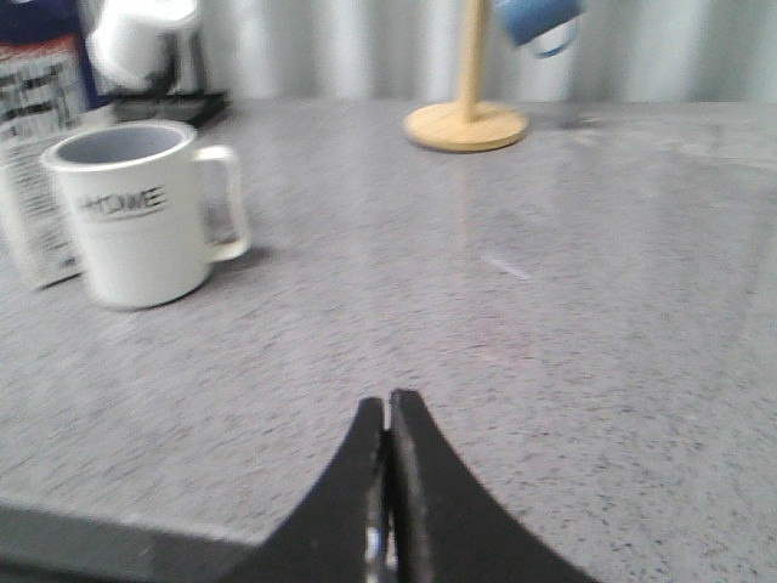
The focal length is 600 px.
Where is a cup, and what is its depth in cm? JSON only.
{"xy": [134, 214], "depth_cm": 34.6}
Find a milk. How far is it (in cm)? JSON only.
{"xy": [33, 159], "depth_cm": 37.5}
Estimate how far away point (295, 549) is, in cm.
6.7
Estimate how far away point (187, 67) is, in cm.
76.3
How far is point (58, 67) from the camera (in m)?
0.37
